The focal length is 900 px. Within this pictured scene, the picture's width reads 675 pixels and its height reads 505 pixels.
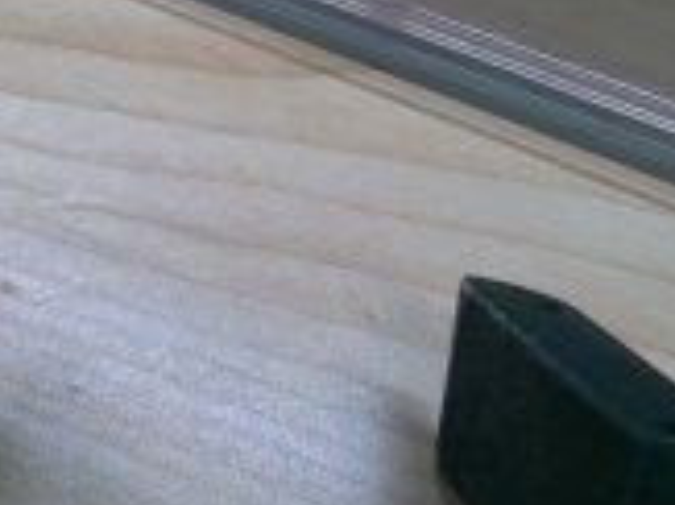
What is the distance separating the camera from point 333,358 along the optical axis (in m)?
0.115

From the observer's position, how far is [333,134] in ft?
0.442

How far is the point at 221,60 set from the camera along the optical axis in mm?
139

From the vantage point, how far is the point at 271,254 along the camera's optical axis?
0.398 feet

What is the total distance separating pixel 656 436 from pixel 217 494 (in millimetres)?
50

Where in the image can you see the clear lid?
[594, 6]

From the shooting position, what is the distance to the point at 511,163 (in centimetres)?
13.7

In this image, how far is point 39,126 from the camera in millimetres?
126

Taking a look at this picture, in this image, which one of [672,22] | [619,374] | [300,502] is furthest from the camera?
[672,22]

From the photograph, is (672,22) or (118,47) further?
(672,22)

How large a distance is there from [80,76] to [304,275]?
0.047 meters

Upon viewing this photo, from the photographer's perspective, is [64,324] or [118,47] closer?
[64,324]

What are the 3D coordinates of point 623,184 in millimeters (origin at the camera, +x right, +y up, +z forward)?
(39, 9, 139)

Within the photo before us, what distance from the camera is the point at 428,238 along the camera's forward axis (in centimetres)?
12.8

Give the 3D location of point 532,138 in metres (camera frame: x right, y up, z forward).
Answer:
(0.027, 0.016, 0.141)

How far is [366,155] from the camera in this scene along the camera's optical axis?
0.439ft

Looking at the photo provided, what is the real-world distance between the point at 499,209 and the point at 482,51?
0.029 metres
